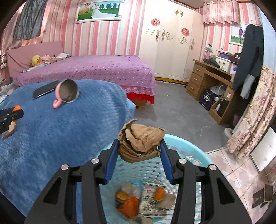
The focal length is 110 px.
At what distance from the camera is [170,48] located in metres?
2.013

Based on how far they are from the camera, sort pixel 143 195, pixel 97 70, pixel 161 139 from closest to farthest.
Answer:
pixel 161 139
pixel 143 195
pixel 97 70

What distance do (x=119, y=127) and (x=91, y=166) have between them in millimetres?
294

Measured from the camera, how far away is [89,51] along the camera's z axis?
2.330m

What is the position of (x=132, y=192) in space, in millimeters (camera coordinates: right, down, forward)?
(-19, 255, 276)

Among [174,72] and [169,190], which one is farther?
[174,72]

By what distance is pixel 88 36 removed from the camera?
6.828 feet

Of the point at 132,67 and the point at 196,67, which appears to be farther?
the point at 196,67

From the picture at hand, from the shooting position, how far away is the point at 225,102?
1110 millimetres

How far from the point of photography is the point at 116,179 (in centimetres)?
24.3

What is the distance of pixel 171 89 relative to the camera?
2.073 meters

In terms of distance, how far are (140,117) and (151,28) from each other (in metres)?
1.983

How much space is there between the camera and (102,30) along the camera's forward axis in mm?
2063

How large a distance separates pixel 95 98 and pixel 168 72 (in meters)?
2.391

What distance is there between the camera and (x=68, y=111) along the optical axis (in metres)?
0.256

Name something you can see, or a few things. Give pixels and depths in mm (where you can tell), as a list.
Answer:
- crumpled brown paper bag [140,140]: 101 mm
- printed wrapper [152,201]: 232 mm
- light blue mesh basket [189,151]
- wooden desk [212,80]: 1530 mm
- purple bed [86,70]: 885 mm

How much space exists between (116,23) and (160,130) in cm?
308.3

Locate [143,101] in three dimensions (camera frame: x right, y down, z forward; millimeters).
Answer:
(62, -130, 1169)
